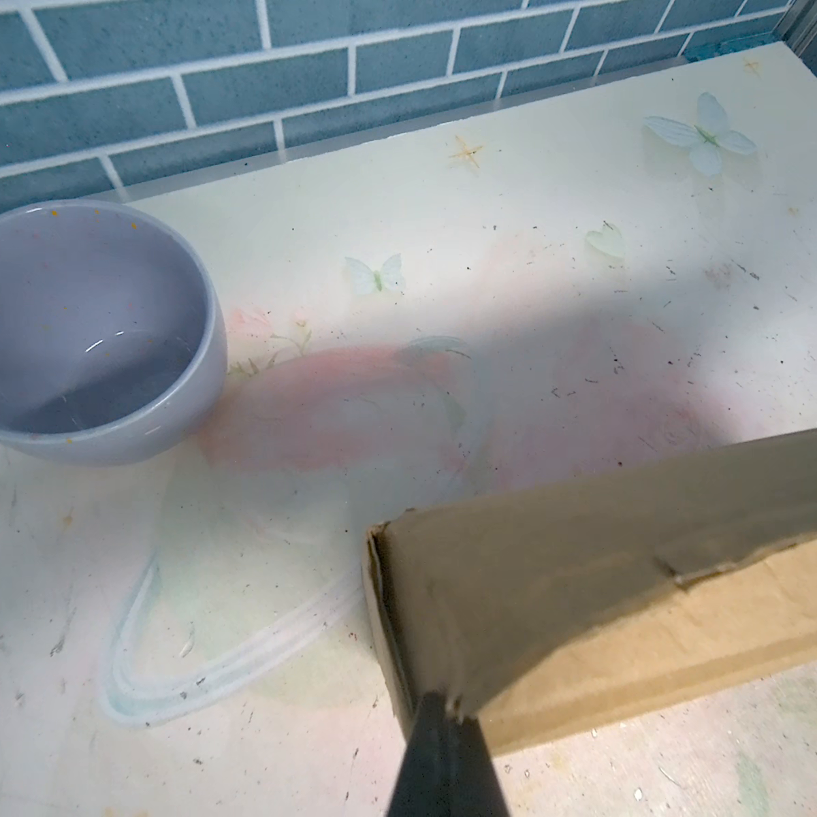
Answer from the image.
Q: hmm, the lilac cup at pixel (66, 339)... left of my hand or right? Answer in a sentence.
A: The side of the gripper that the lilac cup at pixel (66, 339) is on is the left.
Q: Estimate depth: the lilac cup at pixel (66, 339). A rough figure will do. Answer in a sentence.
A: Measured from the camera, the lilac cup at pixel (66, 339) is 26 cm away.
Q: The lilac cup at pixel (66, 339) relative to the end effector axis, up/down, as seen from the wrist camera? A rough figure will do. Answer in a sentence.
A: To bring the jaws onto the lilac cup at pixel (66, 339) vertically in the wrist view, the gripper should travel 2 cm up.
